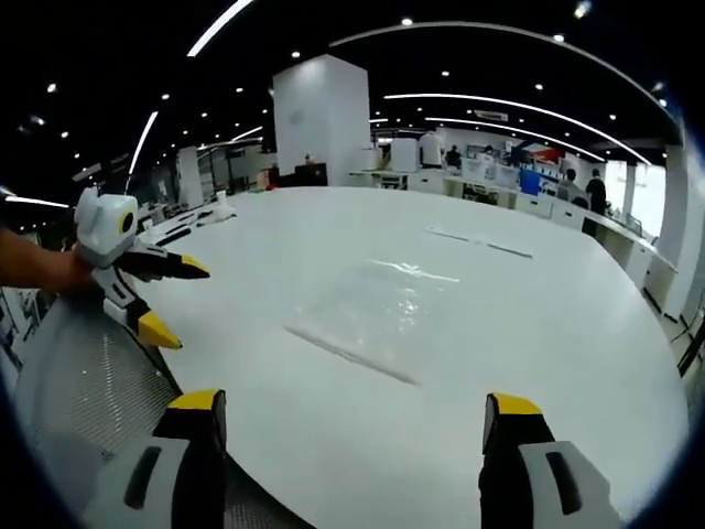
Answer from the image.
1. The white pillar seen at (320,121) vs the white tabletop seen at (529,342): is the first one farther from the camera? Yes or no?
yes
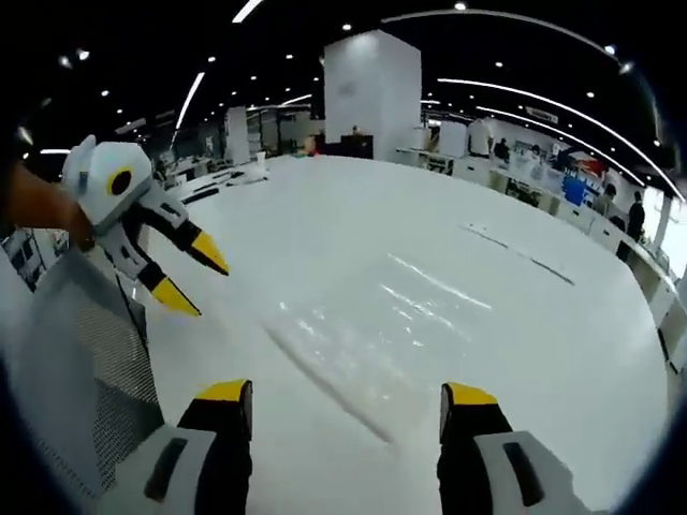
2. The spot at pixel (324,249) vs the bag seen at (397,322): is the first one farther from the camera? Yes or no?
yes
